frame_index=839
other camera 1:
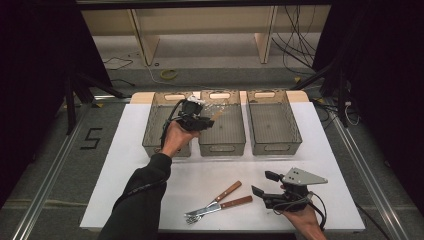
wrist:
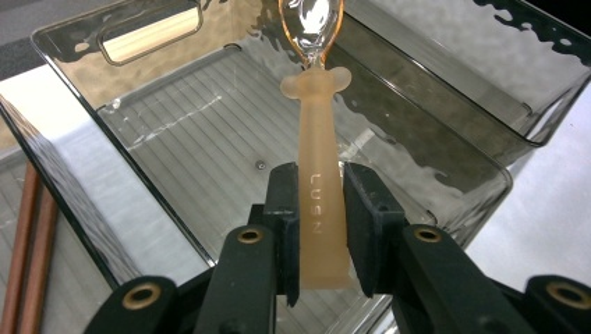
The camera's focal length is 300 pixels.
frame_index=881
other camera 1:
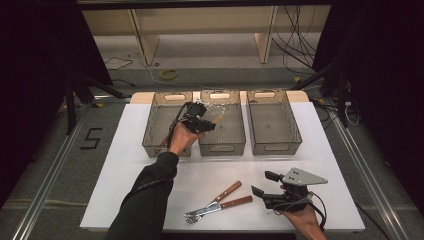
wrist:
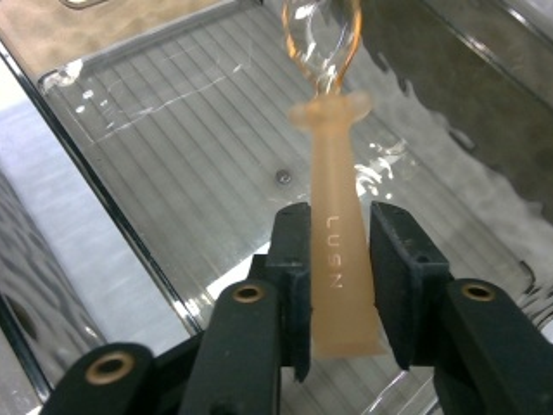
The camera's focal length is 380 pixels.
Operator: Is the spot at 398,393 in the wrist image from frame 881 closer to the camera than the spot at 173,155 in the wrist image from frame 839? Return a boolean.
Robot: true
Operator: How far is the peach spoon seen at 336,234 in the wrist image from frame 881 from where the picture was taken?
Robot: roughly 8.5 centimeters
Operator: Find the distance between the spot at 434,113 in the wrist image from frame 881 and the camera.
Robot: roughly 18.6 centimeters
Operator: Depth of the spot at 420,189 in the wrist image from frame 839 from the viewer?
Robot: roughly 23.1 centimeters
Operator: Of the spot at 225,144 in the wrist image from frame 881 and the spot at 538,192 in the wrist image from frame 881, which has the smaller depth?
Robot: the spot at 538,192 in the wrist image from frame 881
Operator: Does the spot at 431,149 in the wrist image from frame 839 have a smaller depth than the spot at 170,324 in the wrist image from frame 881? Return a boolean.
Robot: false
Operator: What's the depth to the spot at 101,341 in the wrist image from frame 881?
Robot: roughly 16.0 centimeters
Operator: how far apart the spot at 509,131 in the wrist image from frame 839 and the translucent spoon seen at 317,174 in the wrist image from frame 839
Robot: roughly 16.3 centimeters
